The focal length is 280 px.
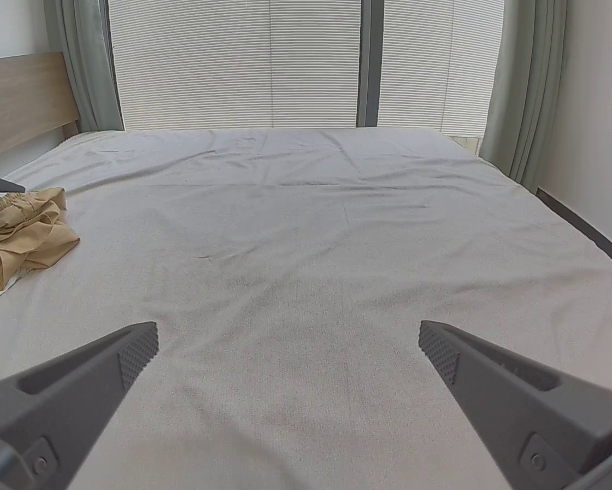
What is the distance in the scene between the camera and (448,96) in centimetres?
126.9

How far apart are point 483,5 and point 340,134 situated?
105.8 centimetres

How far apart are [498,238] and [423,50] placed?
3.643 feet

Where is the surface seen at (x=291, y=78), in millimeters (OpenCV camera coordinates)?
(-69, -855, 1299)

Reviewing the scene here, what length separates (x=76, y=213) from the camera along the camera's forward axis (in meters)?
0.607

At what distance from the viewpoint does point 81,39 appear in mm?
890

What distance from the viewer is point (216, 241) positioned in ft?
1.805

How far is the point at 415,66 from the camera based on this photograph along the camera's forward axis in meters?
1.182

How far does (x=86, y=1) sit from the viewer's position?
0.784 meters

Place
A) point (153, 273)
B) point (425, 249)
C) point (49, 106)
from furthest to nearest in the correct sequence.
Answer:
point (49, 106) → point (425, 249) → point (153, 273)

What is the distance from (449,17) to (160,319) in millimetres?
1658

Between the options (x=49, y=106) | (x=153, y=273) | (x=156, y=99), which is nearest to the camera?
(x=153, y=273)

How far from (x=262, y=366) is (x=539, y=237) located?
650 millimetres

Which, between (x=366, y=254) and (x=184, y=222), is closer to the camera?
(x=366, y=254)

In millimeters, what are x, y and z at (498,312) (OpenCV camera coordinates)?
(295, 115, 398)

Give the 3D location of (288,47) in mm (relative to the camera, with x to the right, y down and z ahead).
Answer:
(-78, -985, 1205)

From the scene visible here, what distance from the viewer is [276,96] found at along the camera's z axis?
1.351 metres

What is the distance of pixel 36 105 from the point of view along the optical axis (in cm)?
87.1

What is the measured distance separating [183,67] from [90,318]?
1.372 metres

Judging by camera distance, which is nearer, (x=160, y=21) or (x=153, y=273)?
(x=153, y=273)

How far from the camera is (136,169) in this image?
82.4cm

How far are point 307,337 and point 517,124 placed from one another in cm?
158.5

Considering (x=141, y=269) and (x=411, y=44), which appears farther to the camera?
(x=411, y=44)
